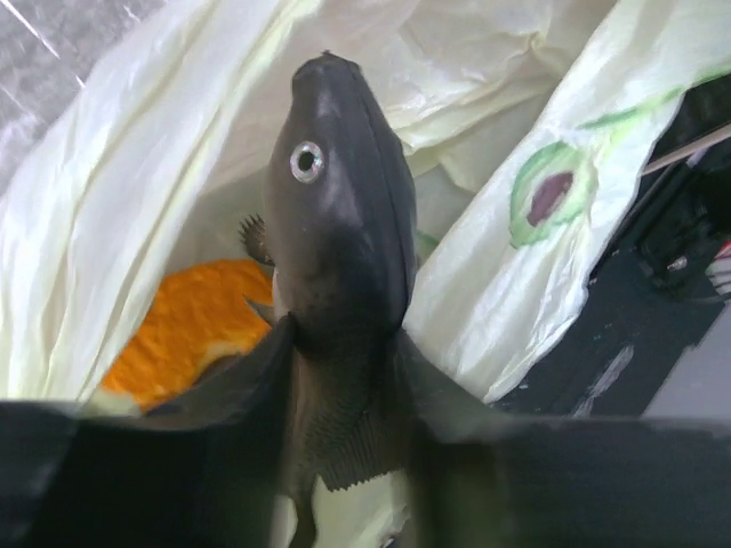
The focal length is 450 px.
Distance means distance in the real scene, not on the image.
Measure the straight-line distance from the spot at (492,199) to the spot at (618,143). 4.7 cm
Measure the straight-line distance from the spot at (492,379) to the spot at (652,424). 14.2 cm
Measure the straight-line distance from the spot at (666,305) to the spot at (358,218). 40.2 cm
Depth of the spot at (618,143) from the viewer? 15.8 cm
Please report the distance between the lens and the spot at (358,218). 10.8 cm
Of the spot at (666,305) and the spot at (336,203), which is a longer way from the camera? the spot at (666,305)
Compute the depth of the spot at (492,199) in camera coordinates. 16.9 cm
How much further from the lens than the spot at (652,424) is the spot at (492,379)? 13.7 cm
